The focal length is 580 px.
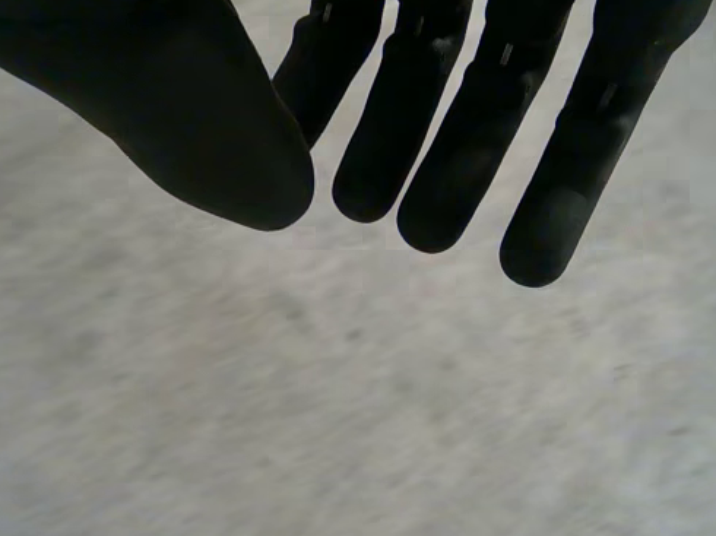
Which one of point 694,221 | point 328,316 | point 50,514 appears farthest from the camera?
point 694,221

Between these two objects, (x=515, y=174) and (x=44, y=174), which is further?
(x=515, y=174)

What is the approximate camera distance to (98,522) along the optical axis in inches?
19.68

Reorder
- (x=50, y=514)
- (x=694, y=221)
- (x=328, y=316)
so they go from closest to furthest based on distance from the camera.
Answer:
1. (x=50, y=514)
2. (x=328, y=316)
3. (x=694, y=221)

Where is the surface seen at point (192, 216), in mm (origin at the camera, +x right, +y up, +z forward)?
(-170, 52, 589)

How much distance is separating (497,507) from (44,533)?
429 mm

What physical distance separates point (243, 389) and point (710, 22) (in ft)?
2.880

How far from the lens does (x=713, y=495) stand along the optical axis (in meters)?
0.670

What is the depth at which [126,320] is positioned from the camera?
54.8 cm

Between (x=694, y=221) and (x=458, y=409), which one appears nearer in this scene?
(x=458, y=409)

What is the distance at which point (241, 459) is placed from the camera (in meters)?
0.544

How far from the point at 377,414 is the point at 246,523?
16.2cm

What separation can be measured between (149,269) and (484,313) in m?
0.361

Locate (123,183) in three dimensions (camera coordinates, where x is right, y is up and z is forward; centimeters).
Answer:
(-23.7, 8.6, 57.9)

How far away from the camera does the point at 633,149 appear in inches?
30.36

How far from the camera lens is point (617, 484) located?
641 millimetres

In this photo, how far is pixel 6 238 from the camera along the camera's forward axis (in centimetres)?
53.7

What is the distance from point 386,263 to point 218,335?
195 mm

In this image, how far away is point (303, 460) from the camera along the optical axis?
0.558m

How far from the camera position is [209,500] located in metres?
0.528

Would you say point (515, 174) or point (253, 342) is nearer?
point (253, 342)

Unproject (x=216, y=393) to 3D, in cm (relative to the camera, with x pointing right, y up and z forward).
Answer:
(-13.5, -12.1, 55.3)

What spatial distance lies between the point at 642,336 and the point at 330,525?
0.433m
